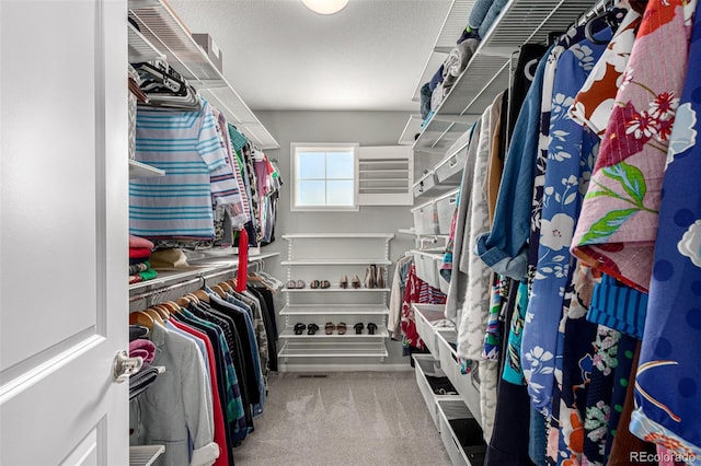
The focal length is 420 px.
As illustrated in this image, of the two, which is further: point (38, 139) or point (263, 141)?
point (263, 141)

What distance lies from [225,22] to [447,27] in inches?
49.8

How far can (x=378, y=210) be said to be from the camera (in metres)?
4.05

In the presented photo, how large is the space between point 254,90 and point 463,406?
278 centimetres

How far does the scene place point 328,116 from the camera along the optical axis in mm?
4012

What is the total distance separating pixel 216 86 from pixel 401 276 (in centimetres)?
216

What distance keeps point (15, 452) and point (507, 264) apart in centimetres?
86

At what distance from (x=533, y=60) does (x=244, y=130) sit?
8.38ft

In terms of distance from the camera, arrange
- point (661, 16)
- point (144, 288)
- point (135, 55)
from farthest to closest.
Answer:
point (144, 288)
point (135, 55)
point (661, 16)

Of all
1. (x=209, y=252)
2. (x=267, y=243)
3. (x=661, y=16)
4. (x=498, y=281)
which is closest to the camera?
(x=661, y=16)

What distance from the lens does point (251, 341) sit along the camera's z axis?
2.30m

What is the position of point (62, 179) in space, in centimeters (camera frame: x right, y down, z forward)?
(-46, -8, 66)

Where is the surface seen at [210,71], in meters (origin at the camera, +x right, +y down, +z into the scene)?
(-0.65, -0.75, 1.94)

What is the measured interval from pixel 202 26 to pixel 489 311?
2.20 m

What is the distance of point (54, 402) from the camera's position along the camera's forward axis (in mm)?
629

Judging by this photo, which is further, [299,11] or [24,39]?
[299,11]

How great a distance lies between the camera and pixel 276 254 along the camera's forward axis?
3766mm

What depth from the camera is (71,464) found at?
0.69 meters

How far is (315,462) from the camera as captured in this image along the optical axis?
2299mm

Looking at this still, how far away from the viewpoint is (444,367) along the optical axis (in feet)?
6.02

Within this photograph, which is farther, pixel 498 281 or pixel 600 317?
pixel 498 281

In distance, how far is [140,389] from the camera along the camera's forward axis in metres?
1.20

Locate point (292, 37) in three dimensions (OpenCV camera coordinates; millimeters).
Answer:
(-344, -1169, 2488)
